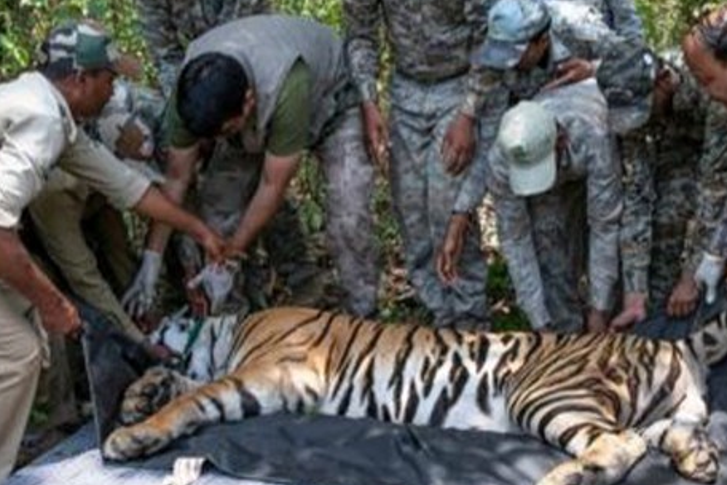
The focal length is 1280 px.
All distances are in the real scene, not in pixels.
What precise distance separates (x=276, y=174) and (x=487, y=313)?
1.23 meters

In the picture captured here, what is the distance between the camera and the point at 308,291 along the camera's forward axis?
6.45 meters

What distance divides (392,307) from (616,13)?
1942 mm

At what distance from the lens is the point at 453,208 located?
5647 millimetres

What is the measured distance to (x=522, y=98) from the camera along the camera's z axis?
549 centimetres

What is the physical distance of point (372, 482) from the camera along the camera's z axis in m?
4.64

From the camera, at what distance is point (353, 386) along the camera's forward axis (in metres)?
5.42

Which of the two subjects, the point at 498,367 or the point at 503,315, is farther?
the point at 503,315

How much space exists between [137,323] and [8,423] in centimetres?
110

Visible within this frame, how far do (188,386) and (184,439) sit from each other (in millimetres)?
527

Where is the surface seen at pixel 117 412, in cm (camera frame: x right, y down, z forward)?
(-96, 66, 521)

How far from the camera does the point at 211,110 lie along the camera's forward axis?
5.02 metres

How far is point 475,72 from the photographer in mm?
5430

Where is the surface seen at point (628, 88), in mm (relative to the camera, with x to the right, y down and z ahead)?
(1128, -654, 5338)

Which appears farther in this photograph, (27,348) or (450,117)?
(450,117)

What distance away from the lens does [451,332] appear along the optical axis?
18.2ft

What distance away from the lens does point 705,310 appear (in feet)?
17.5

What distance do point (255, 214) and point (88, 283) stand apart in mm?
815

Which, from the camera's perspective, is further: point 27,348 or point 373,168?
point 373,168

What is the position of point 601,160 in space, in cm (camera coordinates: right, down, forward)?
(99, -34, 522)

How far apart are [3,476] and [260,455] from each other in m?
0.94
